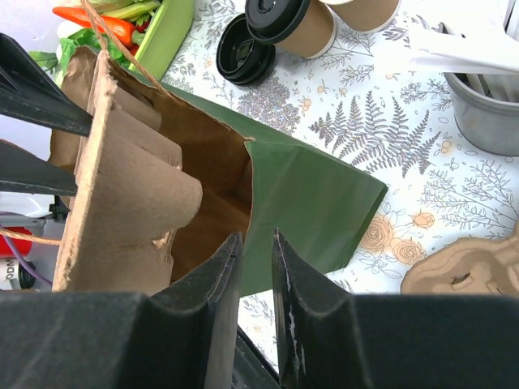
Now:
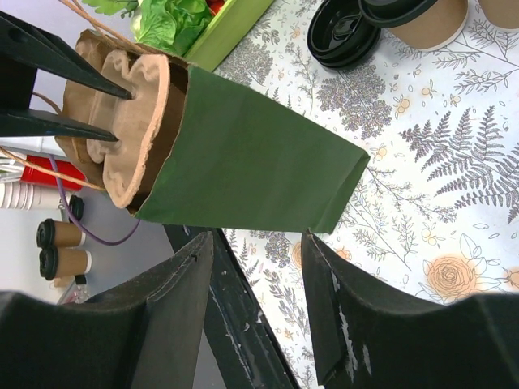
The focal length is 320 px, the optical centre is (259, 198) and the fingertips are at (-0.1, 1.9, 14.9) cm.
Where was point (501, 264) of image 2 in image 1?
[406, 212]
